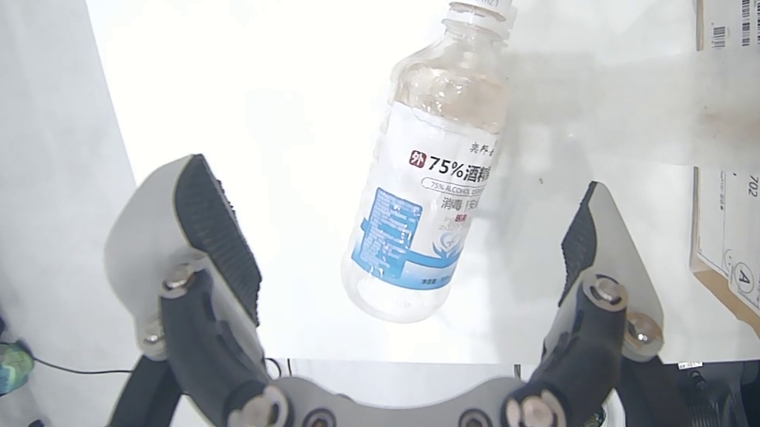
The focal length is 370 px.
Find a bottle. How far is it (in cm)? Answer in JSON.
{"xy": [436, 148], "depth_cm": 17.0}
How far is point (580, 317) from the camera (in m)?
0.085
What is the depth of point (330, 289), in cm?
27.7
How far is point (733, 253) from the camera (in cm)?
18.0
